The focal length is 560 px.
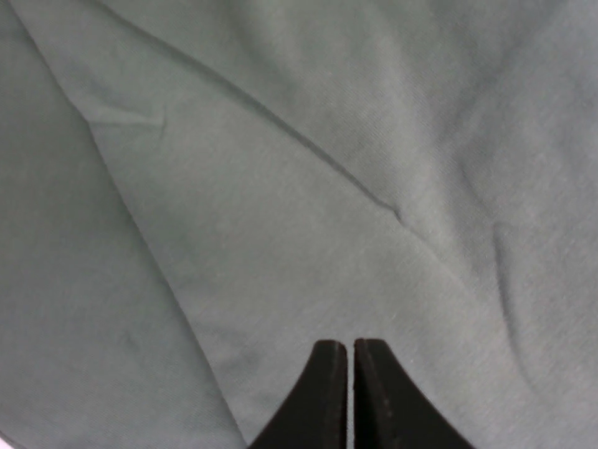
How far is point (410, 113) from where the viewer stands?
0.161 m

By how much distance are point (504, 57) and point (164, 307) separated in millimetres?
128

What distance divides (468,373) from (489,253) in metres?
0.035

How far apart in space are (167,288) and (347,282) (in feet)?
0.196

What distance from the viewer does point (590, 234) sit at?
14.8 cm

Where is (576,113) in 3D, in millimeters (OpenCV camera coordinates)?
(74, -30, 148)

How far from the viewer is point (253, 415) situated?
176 mm

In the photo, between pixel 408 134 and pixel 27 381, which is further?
pixel 27 381

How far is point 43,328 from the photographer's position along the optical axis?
7.81 inches

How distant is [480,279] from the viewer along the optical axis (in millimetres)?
157

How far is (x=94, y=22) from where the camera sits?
19.2 centimetres

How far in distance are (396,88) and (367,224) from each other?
40mm

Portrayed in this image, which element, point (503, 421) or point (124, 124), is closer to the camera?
point (503, 421)

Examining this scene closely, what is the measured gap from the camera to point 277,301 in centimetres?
17.4

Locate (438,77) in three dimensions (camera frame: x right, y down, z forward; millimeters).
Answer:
(40, -42, 159)

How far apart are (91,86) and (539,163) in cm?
14.3

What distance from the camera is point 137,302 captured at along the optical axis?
0.617ft

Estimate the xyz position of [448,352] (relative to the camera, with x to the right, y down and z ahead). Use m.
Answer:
(0.043, 0.037, 0.160)

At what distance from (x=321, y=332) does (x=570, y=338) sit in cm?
7.0

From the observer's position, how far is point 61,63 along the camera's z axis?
0.641 ft
